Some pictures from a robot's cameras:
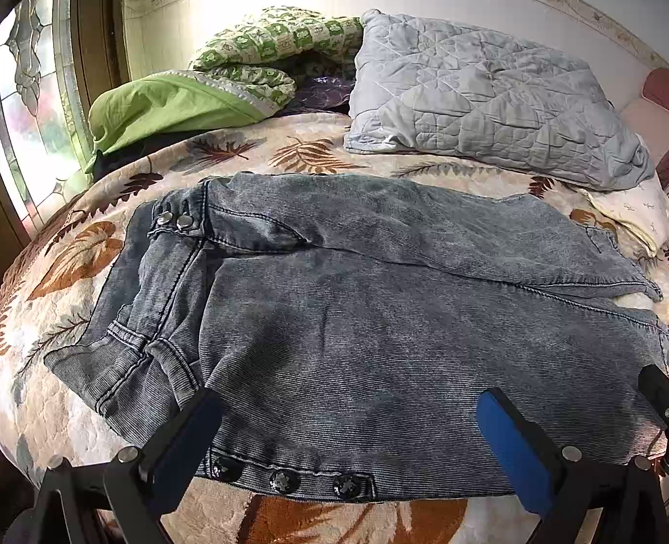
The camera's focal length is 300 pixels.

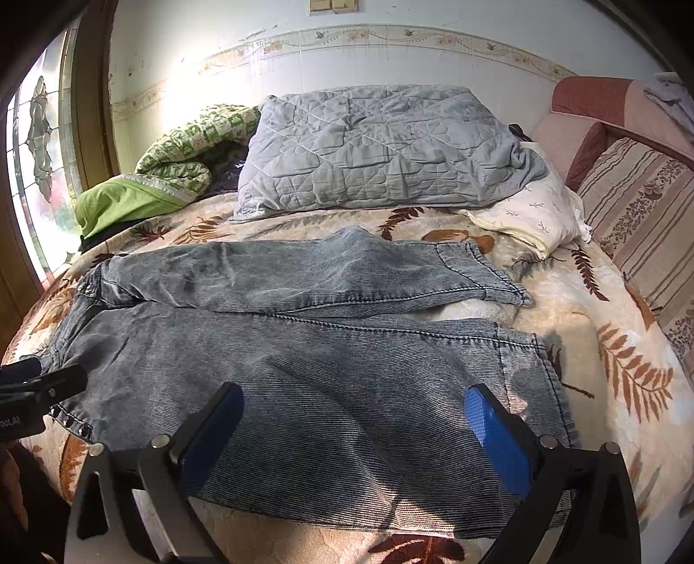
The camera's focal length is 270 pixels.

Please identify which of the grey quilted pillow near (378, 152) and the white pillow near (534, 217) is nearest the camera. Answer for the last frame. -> the white pillow
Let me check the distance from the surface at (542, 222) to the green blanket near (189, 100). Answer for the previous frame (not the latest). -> approximately 0.575 metres
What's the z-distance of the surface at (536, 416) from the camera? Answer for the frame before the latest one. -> approximately 0.143 metres
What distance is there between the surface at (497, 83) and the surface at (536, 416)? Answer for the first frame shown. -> approximately 0.522 metres
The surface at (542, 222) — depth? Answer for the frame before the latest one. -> approximately 0.284 metres
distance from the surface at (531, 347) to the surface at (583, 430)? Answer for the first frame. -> approximately 0.078 metres
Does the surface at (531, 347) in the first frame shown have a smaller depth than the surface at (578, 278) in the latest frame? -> yes
